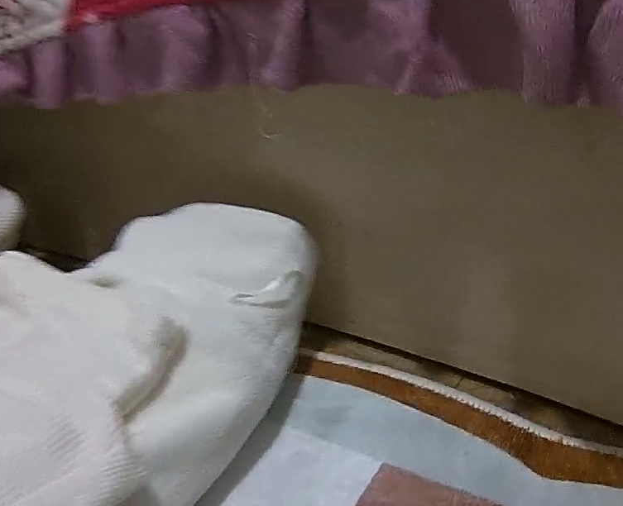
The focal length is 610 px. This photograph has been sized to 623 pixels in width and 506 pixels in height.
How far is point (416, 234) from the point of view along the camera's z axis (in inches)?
12.24

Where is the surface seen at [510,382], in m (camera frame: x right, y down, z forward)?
(0.110, 0.065, 0.320)

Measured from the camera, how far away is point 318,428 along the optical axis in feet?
1.032

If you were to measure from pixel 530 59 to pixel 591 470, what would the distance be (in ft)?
0.622

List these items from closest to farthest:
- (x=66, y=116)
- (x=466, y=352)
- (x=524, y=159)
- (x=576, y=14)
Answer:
(x=576, y=14) → (x=524, y=159) → (x=466, y=352) → (x=66, y=116)

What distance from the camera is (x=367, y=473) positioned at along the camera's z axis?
286 mm

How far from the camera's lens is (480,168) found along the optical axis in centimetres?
27.2

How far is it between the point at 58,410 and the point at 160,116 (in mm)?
193

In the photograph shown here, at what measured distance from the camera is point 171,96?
341mm

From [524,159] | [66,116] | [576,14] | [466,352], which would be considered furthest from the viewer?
[66,116]

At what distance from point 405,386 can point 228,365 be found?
10.5 centimetres

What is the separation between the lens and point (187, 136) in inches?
13.89

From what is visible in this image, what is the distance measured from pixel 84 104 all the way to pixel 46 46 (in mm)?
48

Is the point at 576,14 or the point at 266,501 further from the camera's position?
the point at 266,501

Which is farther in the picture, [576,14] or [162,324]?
[162,324]

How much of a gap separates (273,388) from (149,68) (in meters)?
0.184

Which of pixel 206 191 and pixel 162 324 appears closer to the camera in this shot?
pixel 162 324

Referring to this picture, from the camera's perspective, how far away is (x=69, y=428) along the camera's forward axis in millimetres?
223

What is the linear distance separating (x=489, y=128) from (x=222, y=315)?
0.155 metres

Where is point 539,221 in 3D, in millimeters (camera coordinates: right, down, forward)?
(104, -18, 268)

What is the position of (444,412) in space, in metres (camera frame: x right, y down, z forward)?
(0.072, 0.081, 0.314)

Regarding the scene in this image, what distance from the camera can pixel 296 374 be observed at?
0.352 metres

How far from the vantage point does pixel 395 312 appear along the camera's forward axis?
345mm
